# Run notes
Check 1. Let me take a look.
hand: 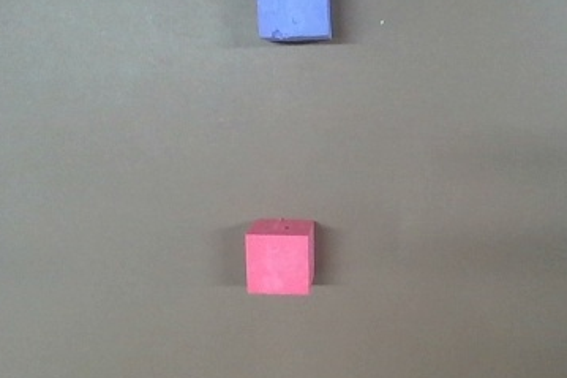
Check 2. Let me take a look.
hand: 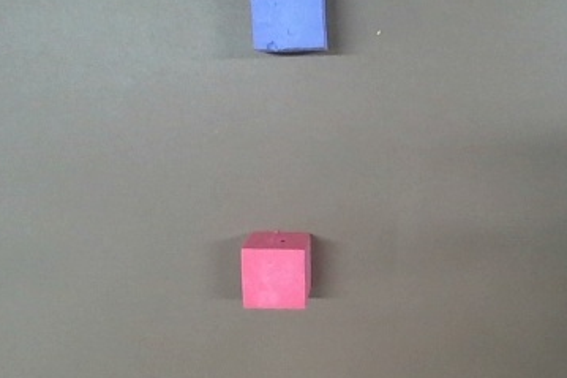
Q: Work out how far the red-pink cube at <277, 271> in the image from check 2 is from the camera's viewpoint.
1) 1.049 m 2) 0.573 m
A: 2)
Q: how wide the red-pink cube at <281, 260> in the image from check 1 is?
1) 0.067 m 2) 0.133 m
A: 1)
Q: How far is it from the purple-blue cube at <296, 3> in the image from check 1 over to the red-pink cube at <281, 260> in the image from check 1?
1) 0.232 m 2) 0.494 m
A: 1)
